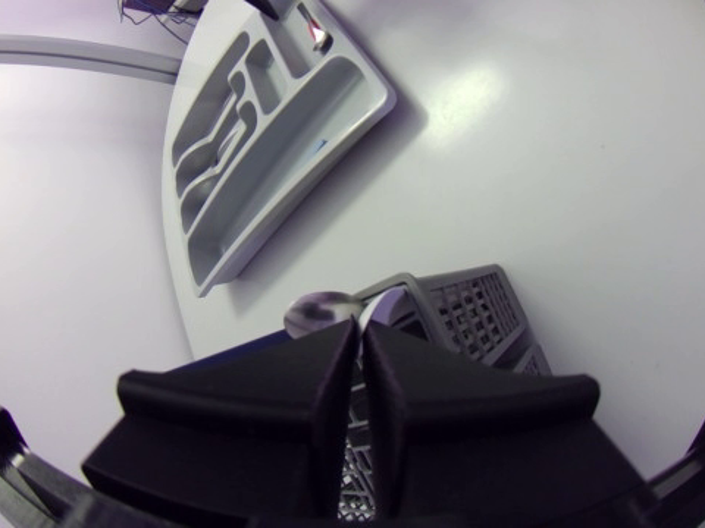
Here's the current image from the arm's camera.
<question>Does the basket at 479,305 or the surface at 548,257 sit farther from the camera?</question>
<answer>the surface at 548,257</answer>
